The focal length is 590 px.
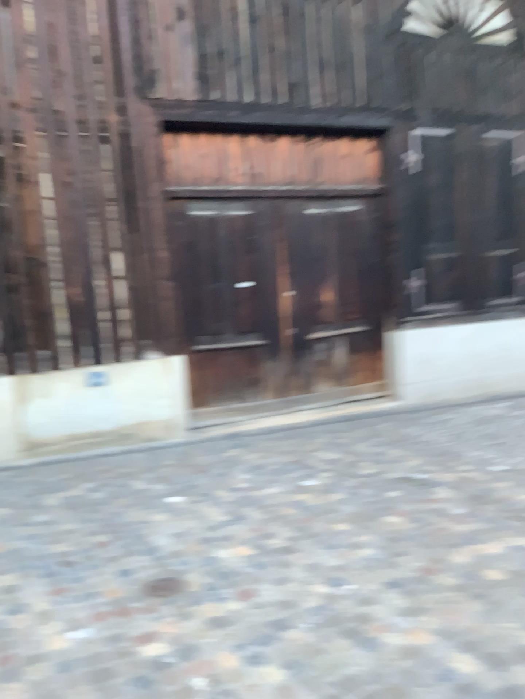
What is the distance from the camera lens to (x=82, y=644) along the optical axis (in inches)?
92.7

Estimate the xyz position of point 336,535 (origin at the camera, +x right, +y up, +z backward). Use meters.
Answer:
(0.41, -1.06, -3.21)

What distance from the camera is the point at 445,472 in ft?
13.6

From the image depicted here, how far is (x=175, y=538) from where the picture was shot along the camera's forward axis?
3277 mm

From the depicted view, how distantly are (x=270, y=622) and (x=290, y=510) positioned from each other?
1168mm

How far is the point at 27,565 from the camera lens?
3.02m

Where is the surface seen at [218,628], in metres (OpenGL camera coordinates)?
(-0.18, -1.18, -2.42)

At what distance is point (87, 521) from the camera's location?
3.55 m

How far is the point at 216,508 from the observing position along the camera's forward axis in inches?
145

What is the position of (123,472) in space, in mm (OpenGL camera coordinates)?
(-1054, -996, -4488)

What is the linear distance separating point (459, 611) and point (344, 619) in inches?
18.9

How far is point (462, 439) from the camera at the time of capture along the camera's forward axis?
16.2 feet

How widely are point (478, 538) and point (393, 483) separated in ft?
3.00

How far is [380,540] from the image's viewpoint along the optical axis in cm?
311

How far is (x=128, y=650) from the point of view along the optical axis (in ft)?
7.56
